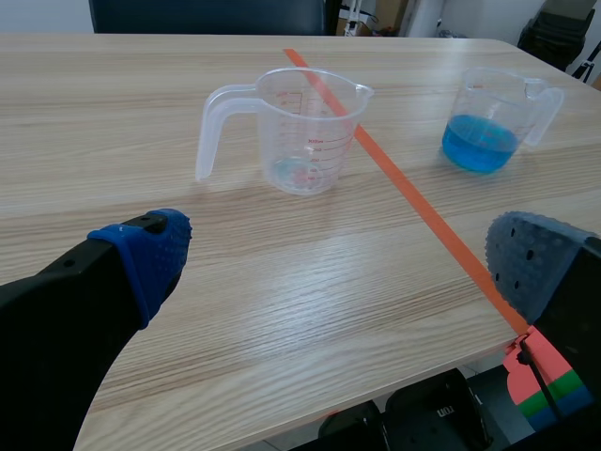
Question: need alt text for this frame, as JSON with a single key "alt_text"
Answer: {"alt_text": "Robot gripper view of two clear measuring cups on a wood-grain table, the right one holding blue liquid"}

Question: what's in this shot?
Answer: Two black gripper fingers with blue textured pads reach over a light wood table holding two clear plastic measuring cups, one empty-looking and one with blue liquid, with an orange stripe running across the tabletop.

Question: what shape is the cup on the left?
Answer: It's a slightly tapered cylinder with a pour spout and a hooked handle that's open at the bottom.

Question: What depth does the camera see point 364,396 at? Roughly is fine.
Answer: 9 inches.

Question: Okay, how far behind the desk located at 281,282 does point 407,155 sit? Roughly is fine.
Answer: 6 inches.

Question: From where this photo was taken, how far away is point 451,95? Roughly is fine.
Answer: 22 inches.

